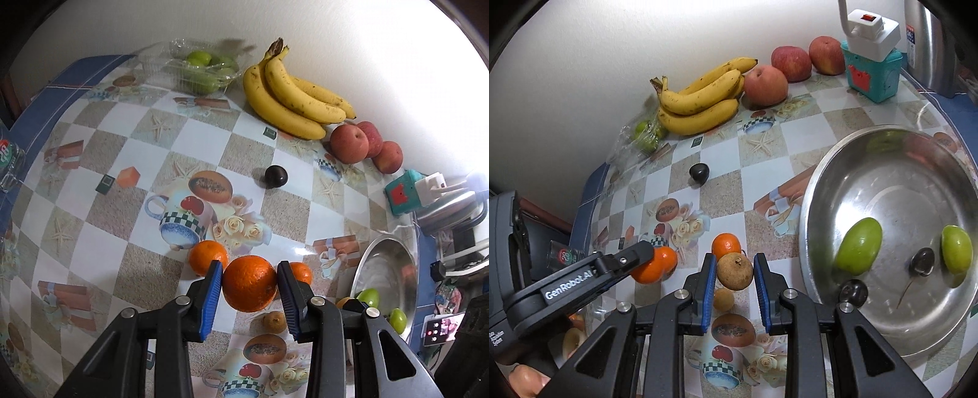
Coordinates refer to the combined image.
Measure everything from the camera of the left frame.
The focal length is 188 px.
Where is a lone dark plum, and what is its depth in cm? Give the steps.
Position in the image: (276, 177)
Edges: (264, 177), (287, 174)
Apparent size = √((287 − 264)² + (177 − 174)²) = 23 px
Physical size ≈ 2.9 cm
Depth = focal length × physical size / apparent size = 188 × 2.9 / 23 = 23.7 cm
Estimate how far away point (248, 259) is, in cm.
12.0
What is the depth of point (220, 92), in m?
0.280
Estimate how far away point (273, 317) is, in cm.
17.3
